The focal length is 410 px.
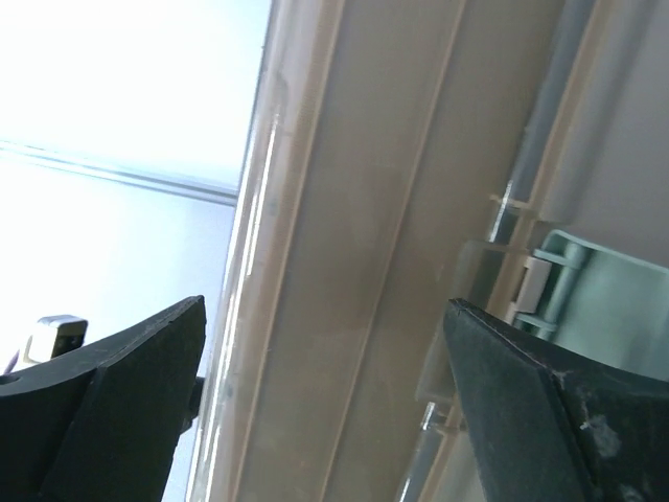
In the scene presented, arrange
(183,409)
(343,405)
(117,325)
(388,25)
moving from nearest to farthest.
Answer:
(183,409) < (388,25) < (343,405) < (117,325)

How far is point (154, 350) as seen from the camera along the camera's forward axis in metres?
0.105

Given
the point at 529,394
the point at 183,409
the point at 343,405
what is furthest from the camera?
the point at 343,405

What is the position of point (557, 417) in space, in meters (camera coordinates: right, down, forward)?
(0.042, 0.030, 0.075)

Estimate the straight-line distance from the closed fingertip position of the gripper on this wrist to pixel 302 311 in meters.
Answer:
0.032

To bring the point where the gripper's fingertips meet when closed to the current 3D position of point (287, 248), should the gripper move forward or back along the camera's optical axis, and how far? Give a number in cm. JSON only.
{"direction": "forward", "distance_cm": 2.5}

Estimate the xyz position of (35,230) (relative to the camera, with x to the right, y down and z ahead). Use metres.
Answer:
(-0.574, -0.049, 0.792)

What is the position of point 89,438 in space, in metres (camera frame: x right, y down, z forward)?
(-0.046, 0.035, 0.077)

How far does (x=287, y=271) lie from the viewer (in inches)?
6.94

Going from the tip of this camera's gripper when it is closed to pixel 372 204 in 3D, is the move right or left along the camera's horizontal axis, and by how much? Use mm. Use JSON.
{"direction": "right", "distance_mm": 20}

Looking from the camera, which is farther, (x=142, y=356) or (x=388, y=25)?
(x=388, y=25)

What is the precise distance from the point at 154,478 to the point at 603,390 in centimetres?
10.5

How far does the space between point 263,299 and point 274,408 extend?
5.3 centimetres

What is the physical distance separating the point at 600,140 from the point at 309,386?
15.1cm

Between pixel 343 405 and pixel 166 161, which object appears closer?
pixel 343 405

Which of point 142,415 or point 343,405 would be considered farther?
point 343,405

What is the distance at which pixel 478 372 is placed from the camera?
11.3 centimetres

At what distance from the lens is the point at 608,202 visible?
149mm

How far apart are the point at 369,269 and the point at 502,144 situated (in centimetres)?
7.3

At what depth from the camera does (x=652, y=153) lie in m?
0.148

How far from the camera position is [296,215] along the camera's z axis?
6.72 inches

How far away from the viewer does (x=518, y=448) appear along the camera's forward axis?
0.090 metres

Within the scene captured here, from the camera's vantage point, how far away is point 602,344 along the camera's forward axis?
129 mm

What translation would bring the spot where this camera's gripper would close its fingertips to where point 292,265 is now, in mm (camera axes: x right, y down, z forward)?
(-14, -14, 27)

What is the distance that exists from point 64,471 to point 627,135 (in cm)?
18.7

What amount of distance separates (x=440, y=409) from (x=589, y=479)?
0.106 metres

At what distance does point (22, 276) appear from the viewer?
2.552 feet
